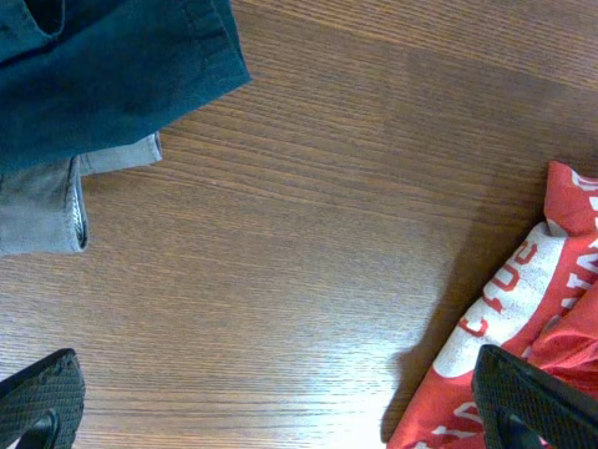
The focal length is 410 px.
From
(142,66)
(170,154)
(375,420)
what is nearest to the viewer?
(142,66)

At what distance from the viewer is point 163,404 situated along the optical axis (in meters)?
0.270

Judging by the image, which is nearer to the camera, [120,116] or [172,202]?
[120,116]

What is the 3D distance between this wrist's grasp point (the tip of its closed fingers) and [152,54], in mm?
127

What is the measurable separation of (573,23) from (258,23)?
0.198 meters

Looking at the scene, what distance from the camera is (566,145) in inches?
11.03

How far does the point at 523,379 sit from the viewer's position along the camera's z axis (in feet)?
0.258

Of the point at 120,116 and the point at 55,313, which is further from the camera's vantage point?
the point at 55,313

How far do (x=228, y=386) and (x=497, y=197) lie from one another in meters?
0.224

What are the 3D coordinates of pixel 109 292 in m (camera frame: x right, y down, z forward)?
(-0.117, 0.042, 0.243)

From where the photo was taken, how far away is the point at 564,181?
10.30 inches

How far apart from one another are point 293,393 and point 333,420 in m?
0.041

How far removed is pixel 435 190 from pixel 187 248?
164 mm

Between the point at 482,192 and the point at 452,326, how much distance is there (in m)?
0.099

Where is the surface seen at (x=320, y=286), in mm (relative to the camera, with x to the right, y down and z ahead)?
(14, 41, 270)

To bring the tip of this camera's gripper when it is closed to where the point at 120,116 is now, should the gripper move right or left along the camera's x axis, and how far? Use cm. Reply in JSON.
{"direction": "left", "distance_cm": 6.5}

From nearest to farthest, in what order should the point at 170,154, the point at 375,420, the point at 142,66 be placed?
the point at 142,66 < the point at 170,154 < the point at 375,420

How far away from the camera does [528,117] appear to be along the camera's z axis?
0.884 feet

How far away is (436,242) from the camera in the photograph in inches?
10.98

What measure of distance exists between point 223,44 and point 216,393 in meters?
0.224

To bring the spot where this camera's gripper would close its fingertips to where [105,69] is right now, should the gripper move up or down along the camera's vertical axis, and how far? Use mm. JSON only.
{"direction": "up", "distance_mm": 95}

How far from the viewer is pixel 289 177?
0.248m

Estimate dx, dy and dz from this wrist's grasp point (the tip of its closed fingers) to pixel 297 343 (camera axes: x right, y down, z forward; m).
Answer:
(0.004, 0.048, 0.183)

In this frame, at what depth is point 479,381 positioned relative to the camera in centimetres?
9.5

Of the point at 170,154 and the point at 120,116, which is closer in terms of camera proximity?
the point at 120,116

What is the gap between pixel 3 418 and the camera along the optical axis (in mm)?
67

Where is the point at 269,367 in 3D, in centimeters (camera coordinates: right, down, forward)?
(-2.0, 9.9, 27.9)
